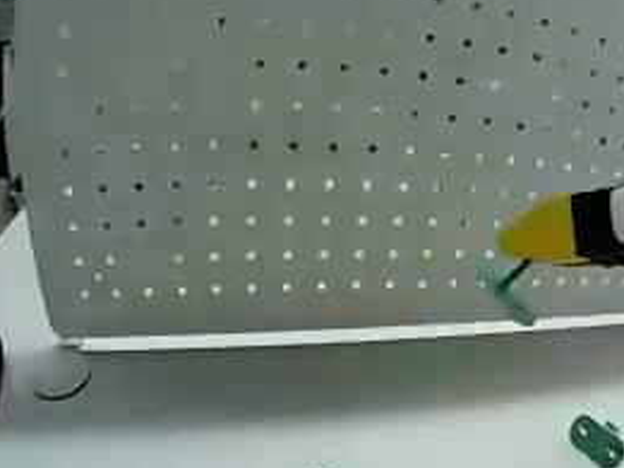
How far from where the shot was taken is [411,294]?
15.13 inches

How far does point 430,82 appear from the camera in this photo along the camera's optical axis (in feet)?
1.034

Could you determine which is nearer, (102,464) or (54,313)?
(102,464)

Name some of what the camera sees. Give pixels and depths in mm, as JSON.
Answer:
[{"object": "white pegboard", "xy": [356, 73], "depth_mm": 309}]

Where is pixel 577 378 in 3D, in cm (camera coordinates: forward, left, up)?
(35.2, -20.8, -11.4)

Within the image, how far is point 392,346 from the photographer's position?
15.31 inches

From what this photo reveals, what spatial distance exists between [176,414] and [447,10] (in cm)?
31.0

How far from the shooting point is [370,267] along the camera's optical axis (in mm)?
369

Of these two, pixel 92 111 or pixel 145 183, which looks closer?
pixel 92 111

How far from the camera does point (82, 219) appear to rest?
1.082 feet

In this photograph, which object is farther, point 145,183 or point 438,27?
point 145,183

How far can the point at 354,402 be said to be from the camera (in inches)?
13.12

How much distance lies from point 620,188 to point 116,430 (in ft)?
1.037

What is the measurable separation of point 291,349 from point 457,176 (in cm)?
17.7

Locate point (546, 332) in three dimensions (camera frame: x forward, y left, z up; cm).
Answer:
(40.9, -20.5, -8.6)

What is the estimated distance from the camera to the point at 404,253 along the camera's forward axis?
1.207 ft

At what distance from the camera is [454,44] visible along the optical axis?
1.001 ft

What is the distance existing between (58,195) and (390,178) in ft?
0.758
